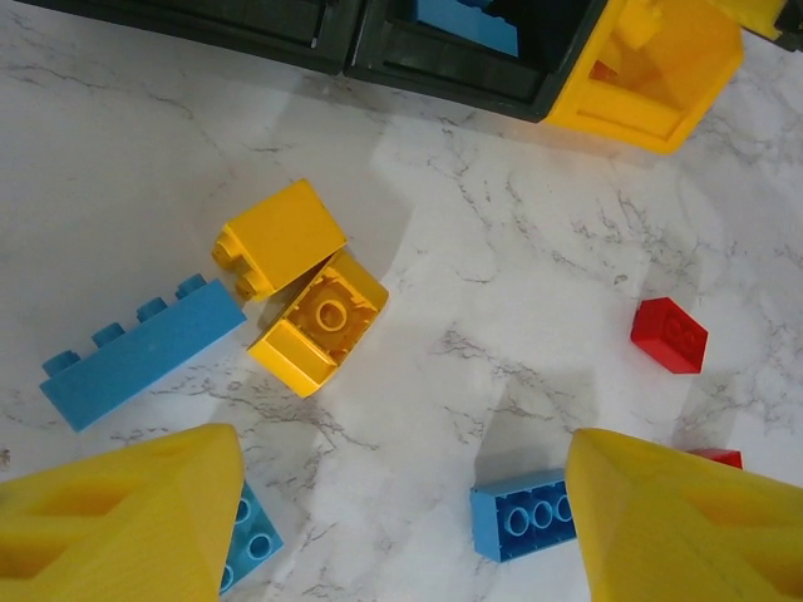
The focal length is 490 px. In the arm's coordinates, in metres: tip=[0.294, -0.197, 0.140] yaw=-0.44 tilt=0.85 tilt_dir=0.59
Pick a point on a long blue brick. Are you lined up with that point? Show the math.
Long blue brick: pixel (138, 351)
Going straight down, the gripper lands at: (250, 417)
Gap right in the image ≈ -0.046 m
Gap up in the image ≈ 0.024 m
Image right, in the arm's axes = (cos(yaw), sin(yaw)) = (cos(-0.44), sin(-0.44)) = (0.905, -0.426)
Image up, in the arm's axes = (-sin(yaw), cos(yaw)) = (0.426, 0.905)
Move = gap right · image right + gap up · image up = -0.046 · (0.905, -0.426) + 0.024 · (0.426, 0.905) = (-0.031, 0.041) m
Goal = tip + move = (0.294, -0.197) + (-0.031, 0.041) = (0.263, -0.156) m
Length of the move = √((-0.031)² + 0.041²) = 0.051 m
Lined up (within 0.02 m)? 0.051 ≥ 0.02, so no
